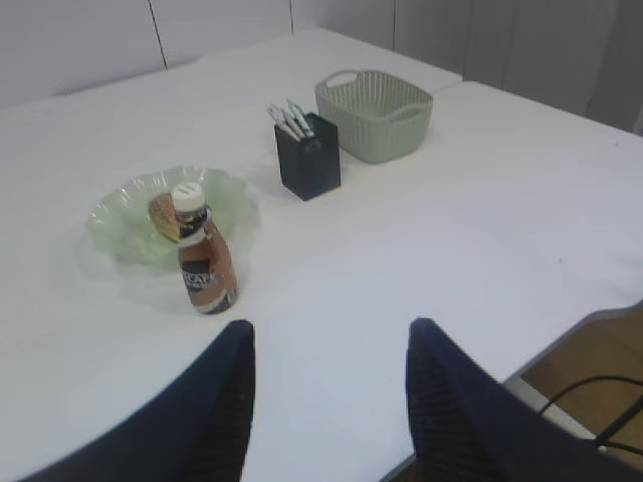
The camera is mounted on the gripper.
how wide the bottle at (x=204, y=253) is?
Approx. 52 mm
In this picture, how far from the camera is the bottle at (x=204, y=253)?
Approx. 536 mm
